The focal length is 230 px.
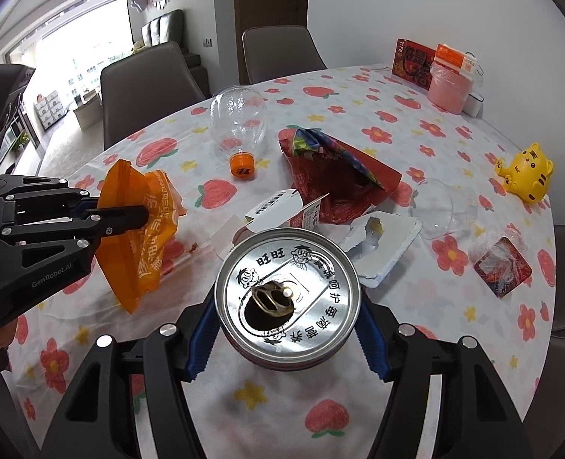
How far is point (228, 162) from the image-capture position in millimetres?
302

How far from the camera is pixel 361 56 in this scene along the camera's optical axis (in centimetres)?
78.3

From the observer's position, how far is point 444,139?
14.60 inches

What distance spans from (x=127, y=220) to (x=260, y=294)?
0.10 metres

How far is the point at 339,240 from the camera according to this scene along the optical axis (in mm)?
229

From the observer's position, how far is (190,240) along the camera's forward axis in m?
0.23

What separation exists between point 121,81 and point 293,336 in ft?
3.57

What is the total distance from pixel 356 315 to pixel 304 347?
25 millimetres

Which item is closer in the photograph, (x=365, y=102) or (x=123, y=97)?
(x=365, y=102)

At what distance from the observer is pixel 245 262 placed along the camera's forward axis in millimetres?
98

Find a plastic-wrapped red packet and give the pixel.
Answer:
[502, 267]

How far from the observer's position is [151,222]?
0.15 meters

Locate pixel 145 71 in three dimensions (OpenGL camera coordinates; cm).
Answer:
(-58.0, 65.7, -67.0)

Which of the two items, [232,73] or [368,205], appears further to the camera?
[232,73]

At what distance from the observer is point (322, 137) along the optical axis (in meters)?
0.19

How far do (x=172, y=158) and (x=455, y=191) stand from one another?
0.43 meters

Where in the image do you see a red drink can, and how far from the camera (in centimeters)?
(287, 297), 9.1 centimeters

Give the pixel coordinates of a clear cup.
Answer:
[438,207]

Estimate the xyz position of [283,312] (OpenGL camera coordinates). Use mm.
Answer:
(0, -33, -87)

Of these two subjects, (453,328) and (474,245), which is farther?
(474,245)
